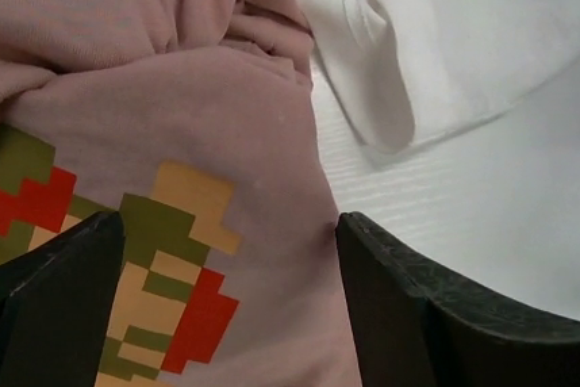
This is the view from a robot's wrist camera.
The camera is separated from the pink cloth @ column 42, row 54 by 5.5 in.
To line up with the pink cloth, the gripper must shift left.
